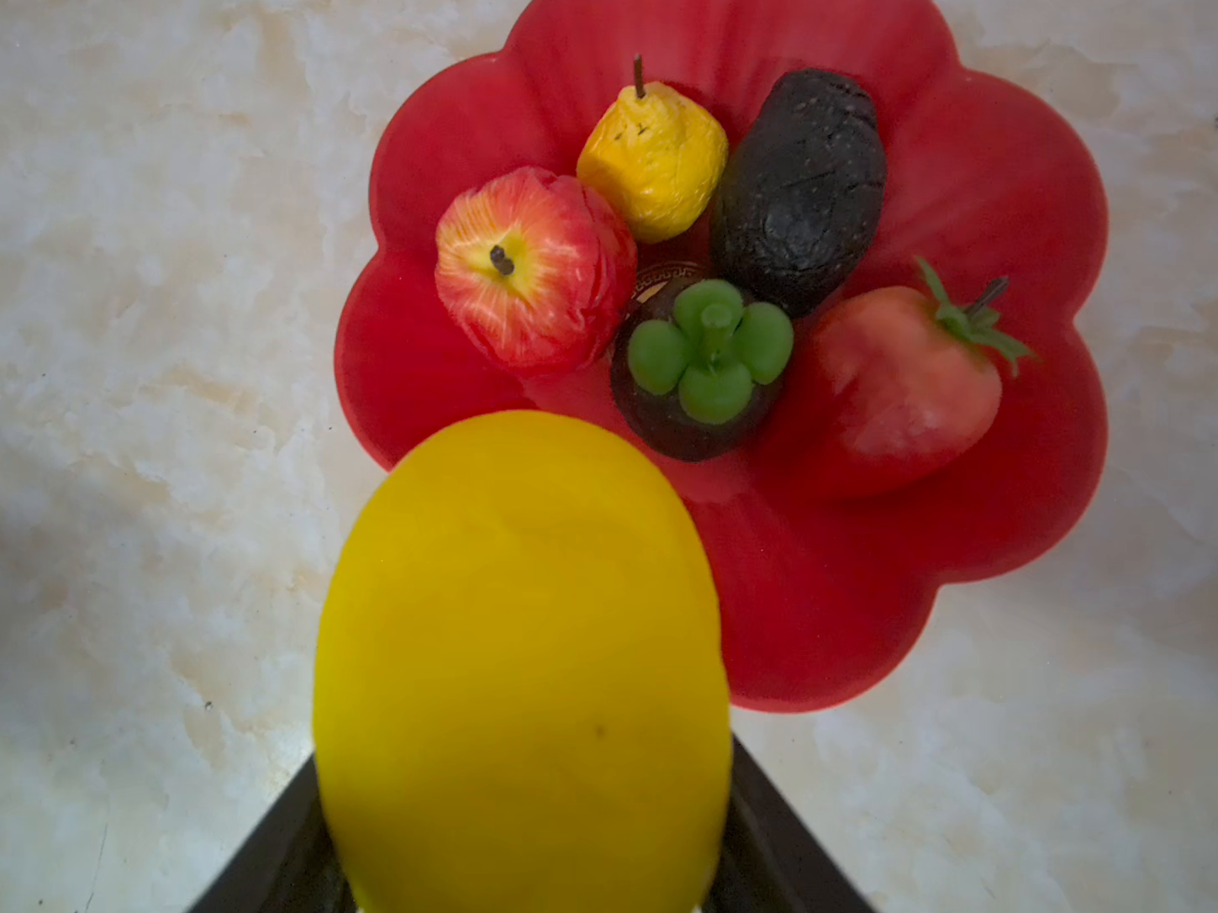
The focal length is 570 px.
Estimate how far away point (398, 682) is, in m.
0.07
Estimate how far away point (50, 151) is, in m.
0.30
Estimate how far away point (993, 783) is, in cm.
20.0
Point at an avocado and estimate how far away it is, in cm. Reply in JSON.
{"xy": [798, 186], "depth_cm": 18.9}
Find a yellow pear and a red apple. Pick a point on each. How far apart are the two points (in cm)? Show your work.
Yellow pear: pixel (655, 160), depth ≈ 20.1 cm
Red apple: pixel (532, 271), depth ≈ 17.9 cm
Difference in the image plane ≈ 6.1 cm
Depth difference = 20.1 − 17.9 = 2.2 cm
Distance = √(difference in the image plane² + depth difference²) = √(6.1² + 2.2²) = 6.5 cm
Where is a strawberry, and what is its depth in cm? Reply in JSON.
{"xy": [904, 396], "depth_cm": 16.8}
